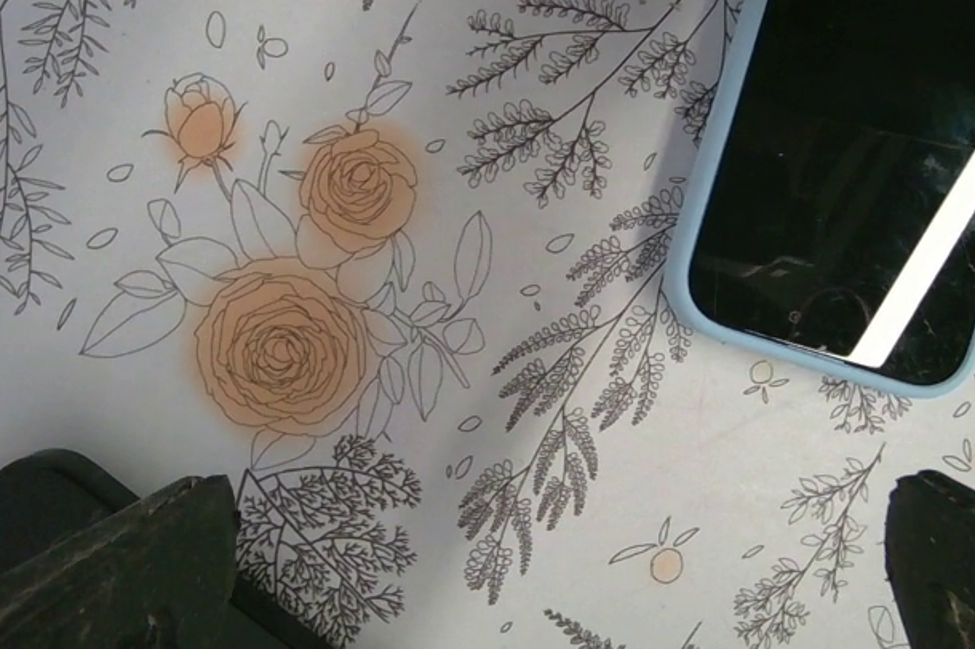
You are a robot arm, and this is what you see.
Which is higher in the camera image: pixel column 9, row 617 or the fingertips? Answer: The fingertips
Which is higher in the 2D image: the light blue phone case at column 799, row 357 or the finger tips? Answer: The light blue phone case at column 799, row 357
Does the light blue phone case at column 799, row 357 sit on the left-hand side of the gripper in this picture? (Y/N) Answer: N
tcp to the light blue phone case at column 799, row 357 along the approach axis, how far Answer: Around 0.065 m
